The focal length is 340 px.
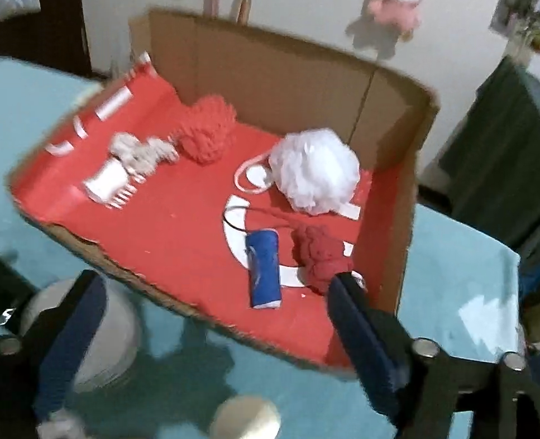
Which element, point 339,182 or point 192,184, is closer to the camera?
point 339,182

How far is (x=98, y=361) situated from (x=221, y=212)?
228 millimetres

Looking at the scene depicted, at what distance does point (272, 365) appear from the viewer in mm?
270

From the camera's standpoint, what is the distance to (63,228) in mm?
280

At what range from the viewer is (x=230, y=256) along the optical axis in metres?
0.319

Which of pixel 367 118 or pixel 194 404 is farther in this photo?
pixel 367 118

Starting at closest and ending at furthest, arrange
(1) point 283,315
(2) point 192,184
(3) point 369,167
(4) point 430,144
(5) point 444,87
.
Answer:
(1) point 283,315
(2) point 192,184
(3) point 369,167
(5) point 444,87
(4) point 430,144

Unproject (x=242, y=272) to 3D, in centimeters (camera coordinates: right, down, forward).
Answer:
(-2.5, 4.8, 31.3)

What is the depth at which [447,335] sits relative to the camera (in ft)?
1.011

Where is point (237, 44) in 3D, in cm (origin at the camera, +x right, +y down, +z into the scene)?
(-3.3, -19.7, 35.5)

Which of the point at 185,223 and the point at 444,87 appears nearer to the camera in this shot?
the point at 185,223

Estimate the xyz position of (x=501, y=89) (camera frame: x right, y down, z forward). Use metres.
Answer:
(0.775, -0.385, 0.881)

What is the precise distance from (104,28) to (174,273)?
5.326 ft

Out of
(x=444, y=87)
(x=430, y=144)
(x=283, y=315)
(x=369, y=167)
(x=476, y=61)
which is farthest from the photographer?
(x=430, y=144)

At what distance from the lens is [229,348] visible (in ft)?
0.892

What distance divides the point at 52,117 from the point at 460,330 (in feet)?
1.894

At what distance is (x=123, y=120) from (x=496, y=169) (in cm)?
96.6

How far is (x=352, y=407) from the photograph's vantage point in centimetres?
25.7

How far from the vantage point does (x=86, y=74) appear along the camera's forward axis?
1578 mm

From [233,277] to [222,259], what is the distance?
0.021 m

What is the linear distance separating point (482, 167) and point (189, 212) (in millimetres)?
982

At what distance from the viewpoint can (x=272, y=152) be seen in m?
0.382

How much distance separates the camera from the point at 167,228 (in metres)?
0.325
